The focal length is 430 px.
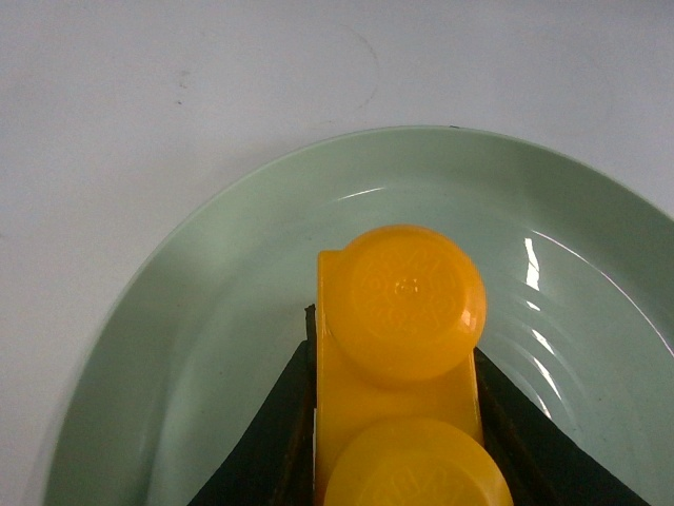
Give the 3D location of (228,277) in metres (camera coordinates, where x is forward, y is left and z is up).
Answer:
(0.122, 0.034, -0.005)

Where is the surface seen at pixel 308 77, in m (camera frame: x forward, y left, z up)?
(0.163, 0.015, 0.071)

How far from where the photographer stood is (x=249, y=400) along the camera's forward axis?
0.114 m

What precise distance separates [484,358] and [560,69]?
0.150 meters

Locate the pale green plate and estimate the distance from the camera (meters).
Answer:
[212,349], 0.117 meters

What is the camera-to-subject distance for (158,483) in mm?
104

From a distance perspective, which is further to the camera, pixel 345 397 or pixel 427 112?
pixel 427 112

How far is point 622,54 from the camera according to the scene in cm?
18.3

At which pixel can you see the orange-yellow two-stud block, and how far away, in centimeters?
(400, 369), 6.9 centimeters

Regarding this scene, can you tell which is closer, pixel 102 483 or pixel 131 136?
pixel 102 483

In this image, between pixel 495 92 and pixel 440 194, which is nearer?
pixel 440 194

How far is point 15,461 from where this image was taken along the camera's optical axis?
10.7cm

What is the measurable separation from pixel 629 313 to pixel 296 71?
0.143 meters

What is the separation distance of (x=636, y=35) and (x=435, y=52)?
0.315ft

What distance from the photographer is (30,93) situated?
15.3 centimetres

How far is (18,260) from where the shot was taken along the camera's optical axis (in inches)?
5.05

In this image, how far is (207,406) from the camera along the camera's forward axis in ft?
0.368

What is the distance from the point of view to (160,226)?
0.444 ft

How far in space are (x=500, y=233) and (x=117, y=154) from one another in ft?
0.432
